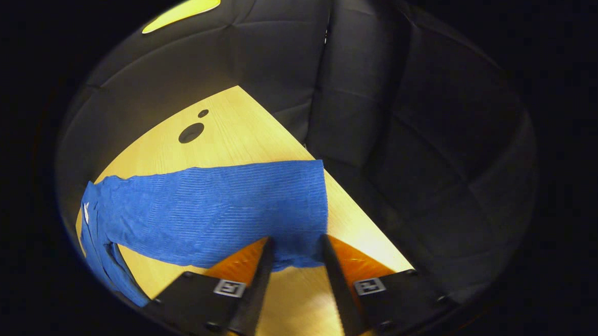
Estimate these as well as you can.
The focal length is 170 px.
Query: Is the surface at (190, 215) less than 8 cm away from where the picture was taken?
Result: No
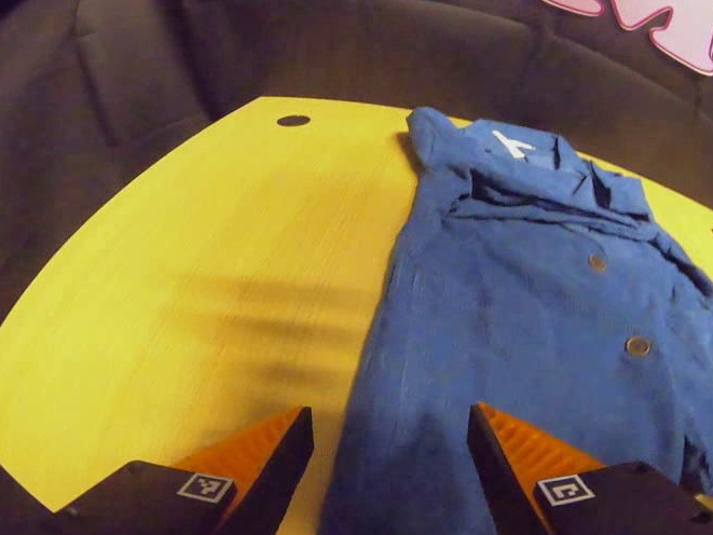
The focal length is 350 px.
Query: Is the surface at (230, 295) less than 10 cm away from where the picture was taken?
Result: No
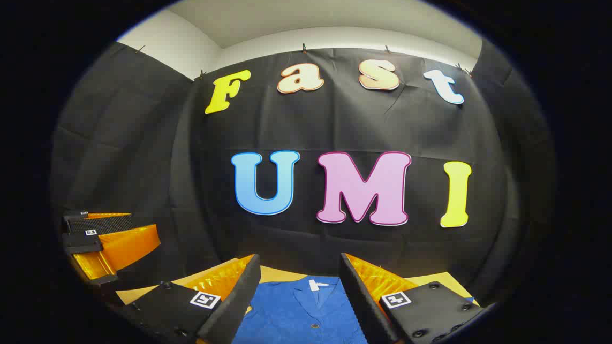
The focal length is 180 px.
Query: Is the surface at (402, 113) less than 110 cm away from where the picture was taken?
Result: Yes
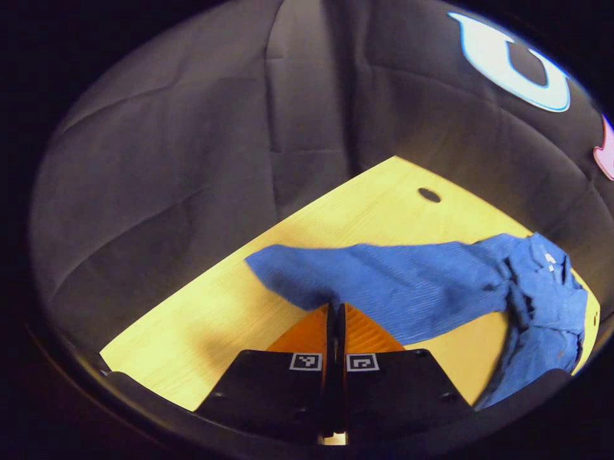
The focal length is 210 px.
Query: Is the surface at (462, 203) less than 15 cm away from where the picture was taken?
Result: No
